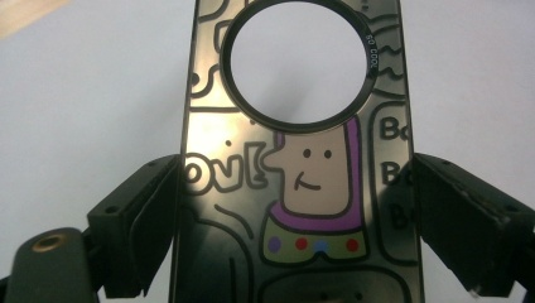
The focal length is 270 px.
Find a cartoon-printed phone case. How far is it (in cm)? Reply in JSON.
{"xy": [298, 230], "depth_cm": 7.8}
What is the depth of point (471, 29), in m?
0.21
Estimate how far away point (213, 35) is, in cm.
9.1
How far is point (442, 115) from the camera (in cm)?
17.1
